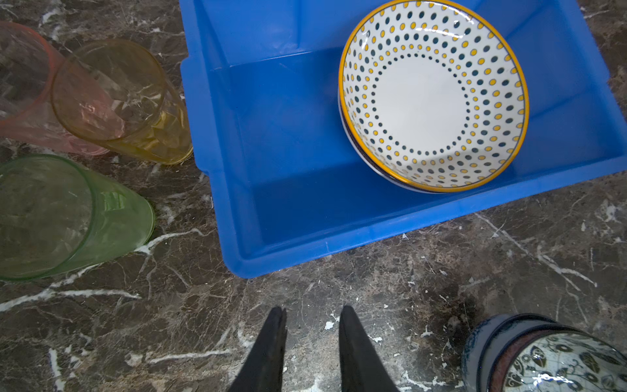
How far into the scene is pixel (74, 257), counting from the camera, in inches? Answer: Roughly 6in.
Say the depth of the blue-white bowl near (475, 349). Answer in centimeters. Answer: It's about 20cm away.
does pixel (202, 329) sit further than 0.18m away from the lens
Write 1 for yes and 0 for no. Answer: 1
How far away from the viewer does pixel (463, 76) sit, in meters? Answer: About 0.26m.
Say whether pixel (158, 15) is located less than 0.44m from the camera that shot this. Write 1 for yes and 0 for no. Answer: 1
